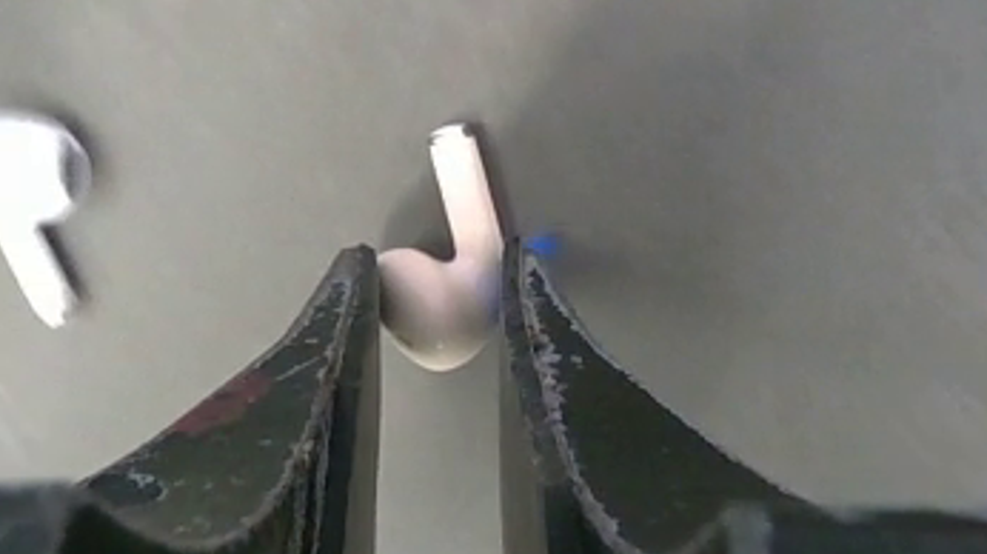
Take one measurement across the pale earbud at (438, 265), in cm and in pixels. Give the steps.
True size ≈ 3.4 cm
Edge pixels: (427, 366), (456, 122)
Size in the image = √((456 - 427)² + (366 - 122)²) = 246 px
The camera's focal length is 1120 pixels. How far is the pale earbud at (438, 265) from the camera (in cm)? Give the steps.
Depth = focal length × true size / size in the image = 1120 × 3.4 / 246 = 15.5 cm
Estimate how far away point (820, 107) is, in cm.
13.9
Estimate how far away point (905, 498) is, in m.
0.145
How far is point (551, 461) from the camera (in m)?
0.081
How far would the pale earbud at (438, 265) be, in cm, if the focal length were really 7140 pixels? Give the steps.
Depth = focal length × true size / size in the image = 7140 × 3.4 / 246 = 98.7 cm
